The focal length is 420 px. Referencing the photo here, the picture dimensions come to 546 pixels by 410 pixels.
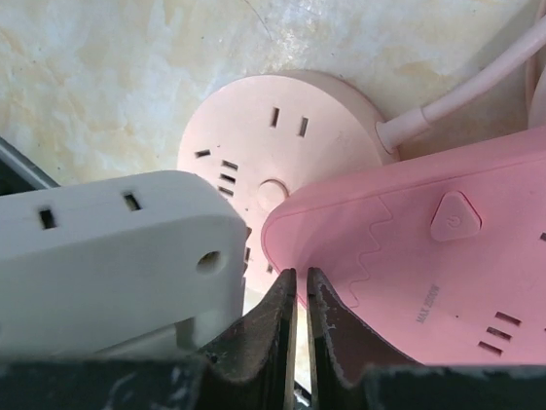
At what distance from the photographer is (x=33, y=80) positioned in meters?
0.275

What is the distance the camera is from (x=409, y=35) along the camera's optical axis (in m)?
0.166

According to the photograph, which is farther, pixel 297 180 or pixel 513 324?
pixel 297 180

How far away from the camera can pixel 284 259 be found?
152 mm

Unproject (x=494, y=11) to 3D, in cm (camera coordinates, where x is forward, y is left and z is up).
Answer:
(14.9, -8.2, 7.2)

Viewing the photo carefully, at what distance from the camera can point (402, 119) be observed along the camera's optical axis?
160 millimetres

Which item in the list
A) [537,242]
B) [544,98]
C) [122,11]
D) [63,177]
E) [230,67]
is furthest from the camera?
[63,177]

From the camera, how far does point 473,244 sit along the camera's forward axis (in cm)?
11.9

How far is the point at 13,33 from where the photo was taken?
272mm

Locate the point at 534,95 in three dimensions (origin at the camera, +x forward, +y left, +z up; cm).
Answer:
(14.0, -9.2, 3.8)

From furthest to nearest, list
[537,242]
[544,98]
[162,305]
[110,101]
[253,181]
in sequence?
[110,101] → [253,181] → [544,98] → [537,242] → [162,305]

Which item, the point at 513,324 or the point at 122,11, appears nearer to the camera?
the point at 513,324

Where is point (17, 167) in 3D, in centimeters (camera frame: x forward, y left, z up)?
(30.4, 17.3, 2.5)

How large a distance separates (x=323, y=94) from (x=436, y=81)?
48 millimetres

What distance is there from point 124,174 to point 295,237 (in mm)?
153

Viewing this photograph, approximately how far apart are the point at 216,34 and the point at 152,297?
16.4 centimetres

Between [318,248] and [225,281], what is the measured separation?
0.066 m

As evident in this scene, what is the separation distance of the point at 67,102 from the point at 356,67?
0.597ft

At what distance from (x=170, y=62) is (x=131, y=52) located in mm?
26

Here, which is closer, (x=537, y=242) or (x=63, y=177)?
(x=537, y=242)

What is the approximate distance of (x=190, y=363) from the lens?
0.115 ft

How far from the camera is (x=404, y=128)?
159 mm

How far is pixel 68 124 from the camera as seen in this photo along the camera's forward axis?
272mm
